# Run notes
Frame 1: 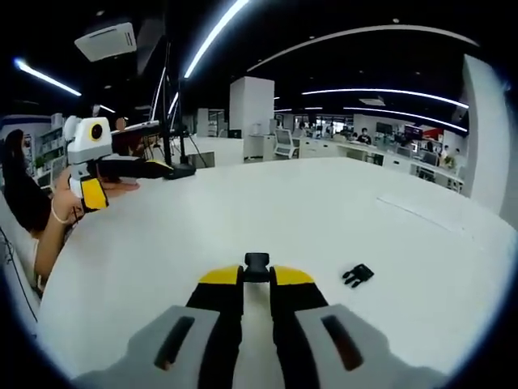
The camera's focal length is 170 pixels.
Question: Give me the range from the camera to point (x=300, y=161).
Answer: Around 72.6 centimetres

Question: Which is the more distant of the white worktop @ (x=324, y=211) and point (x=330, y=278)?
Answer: The white worktop @ (x=324, y=211)

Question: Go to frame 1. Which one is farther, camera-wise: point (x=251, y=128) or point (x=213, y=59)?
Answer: Point (x=251, y=128)

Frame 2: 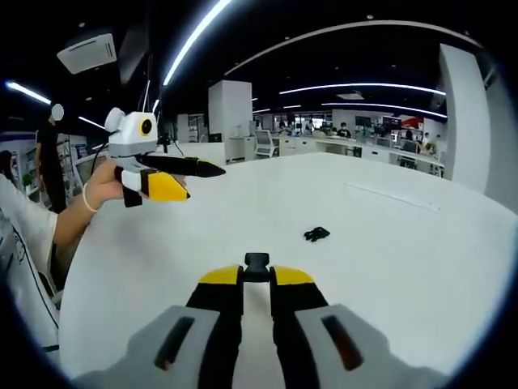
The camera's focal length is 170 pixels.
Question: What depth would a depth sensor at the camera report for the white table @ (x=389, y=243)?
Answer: Around 17.2 centimetres

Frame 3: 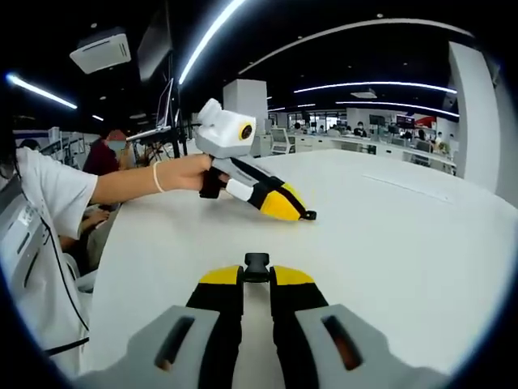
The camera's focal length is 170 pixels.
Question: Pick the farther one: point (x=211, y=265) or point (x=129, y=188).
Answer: Point (x=129, y=188)

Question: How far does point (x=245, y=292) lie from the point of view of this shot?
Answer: Around 12.6 centimetres

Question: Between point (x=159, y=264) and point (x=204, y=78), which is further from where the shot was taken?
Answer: Point (x=204, y=78)

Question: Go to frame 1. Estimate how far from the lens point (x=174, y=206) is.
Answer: Around 28.0 centimetres

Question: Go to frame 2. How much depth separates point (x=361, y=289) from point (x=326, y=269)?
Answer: Around 3.3 centimetres

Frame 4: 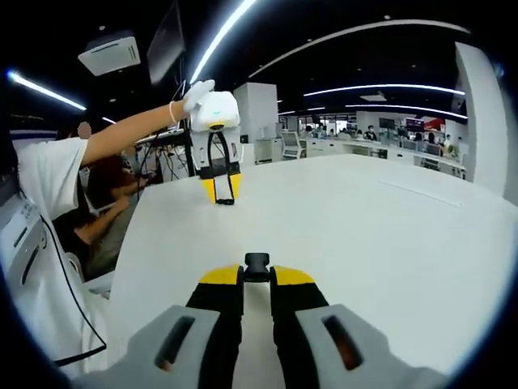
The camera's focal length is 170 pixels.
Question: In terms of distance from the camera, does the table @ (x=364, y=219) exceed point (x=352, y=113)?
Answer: No

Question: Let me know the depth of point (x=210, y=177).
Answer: Around 29.5 centimetres

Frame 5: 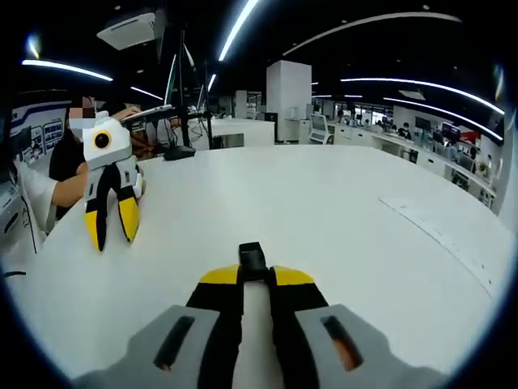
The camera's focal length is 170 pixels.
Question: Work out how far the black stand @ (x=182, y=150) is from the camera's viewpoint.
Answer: Around 46.2 centimetres

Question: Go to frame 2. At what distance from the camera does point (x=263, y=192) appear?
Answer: Around 37.4 centimetres

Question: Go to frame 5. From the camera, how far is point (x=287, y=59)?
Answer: Around 388.9 centimetres

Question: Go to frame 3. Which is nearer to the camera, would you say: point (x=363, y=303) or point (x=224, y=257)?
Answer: Point (x=363, y=303)

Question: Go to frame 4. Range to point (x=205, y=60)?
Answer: Around 258.9 centimetres

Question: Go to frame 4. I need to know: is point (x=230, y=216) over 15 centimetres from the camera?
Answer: Yes

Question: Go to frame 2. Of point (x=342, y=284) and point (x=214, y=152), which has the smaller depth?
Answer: Point (x=342, y=284)

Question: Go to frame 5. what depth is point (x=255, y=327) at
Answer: Around 8.7 centimetres

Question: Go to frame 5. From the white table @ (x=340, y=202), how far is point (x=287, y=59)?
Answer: Around 547.7 centimetres

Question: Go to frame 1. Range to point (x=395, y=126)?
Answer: Around 385.9 centimetres

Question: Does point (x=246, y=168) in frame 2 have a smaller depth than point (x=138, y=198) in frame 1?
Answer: No

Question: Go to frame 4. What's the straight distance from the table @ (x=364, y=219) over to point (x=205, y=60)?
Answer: Around 385.2 centimetres

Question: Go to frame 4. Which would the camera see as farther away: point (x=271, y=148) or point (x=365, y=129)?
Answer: Point (x=365, y=129)

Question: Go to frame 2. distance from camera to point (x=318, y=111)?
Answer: Around 512.0 centimetres

